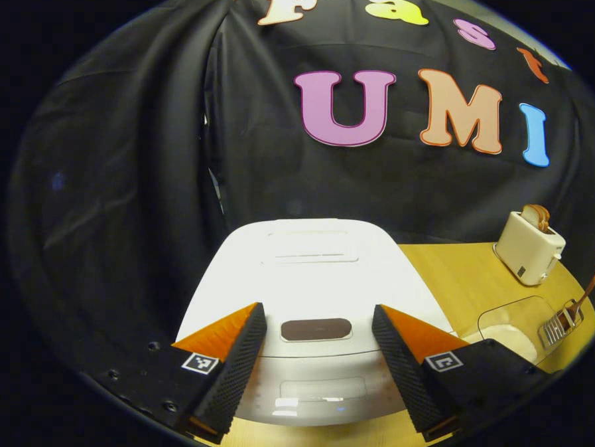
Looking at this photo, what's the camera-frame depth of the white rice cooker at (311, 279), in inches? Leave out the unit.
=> 8.1
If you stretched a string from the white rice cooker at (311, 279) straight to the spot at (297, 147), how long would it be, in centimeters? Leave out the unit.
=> 50.3
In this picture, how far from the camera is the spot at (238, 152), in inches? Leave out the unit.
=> 24.8
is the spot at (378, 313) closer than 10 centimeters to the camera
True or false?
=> false
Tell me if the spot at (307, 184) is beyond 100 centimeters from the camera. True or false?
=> false
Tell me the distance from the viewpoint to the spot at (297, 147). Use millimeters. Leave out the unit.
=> 594
